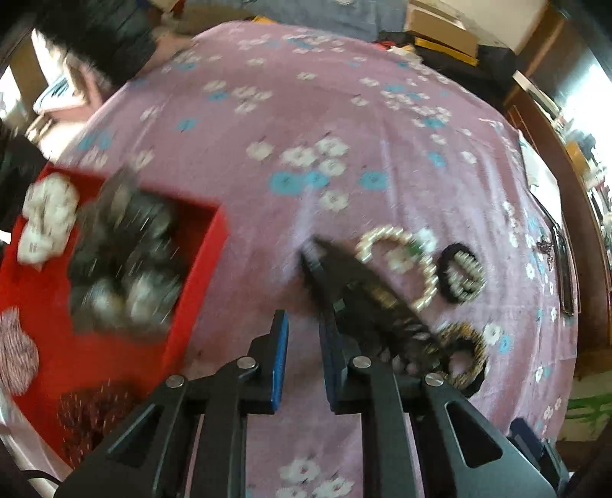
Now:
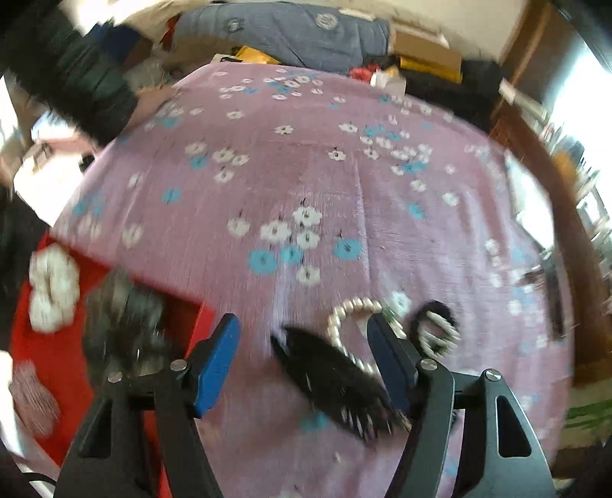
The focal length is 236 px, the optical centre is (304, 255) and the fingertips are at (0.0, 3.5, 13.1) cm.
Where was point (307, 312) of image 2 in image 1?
[335, 235]
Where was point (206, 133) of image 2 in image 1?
[225, 75]
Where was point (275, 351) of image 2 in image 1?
[301, 271]
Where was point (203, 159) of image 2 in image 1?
[223, 94]
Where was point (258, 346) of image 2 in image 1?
[279, 268]
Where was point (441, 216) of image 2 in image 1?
[461, 170]
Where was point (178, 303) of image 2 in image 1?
[189, 214]
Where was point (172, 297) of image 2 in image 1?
[183, 203]
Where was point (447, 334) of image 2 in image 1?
[474, 280]
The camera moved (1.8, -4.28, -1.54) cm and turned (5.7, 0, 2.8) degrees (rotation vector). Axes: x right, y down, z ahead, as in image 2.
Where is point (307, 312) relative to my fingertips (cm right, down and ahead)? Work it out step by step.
Same point in image 1: (335, 235)
Lens distortion: small
Without the rotation = (335, 235) rotated by (-5.7, 0, -2.8) degrees = (334, 257)
Parallax in y = 257 − 312 = -55 px
Pixels from centre = 257 − 255 = 2 px
Depth = (focal length × move down − pixels from centre × move ahead) ÷ parallax = (236 × (-4.28) − 2 × (-1.54)) ÷ (-55) = (-1010.08 − (-3.08)) ÷ (-55) = -1007 ÷ (-55) = 18.3 cm
Right of the camera = (x − centre x) × depth ÷ focal length = (307 − 304) × 18.3 ÷ 236 = 0.2 cm
Down from the camera = (y − centre y) × depth ÷ focal length = (312 − 255) × 18.3 ÷ 236 = 4.4 cm
Offset = (right, down, depth) − fingertips = (0.2, 4.4, 18.3) − (0.0, 3.5, 13.1) = (0.2, 0.9, 5.2) cm
If I closed now, would that point be between the fingertips? no
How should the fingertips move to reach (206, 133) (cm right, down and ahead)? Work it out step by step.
Same point in image 1: (225, 75)
Lens distortion: too large to triangulate
Depth ≈ 26.1 cm
Right of the camera ≈ -13.0 cm
Down from the camera ≈ -16.2 cm
Offset = (right, down, depth) − fingertips = (-13.0, -16.2, 26.1) − (0.0, 3.5, 13.1) = (-13.0, -19.7, 13.0) cm
If I closed now, would that point be between the fingertips? no
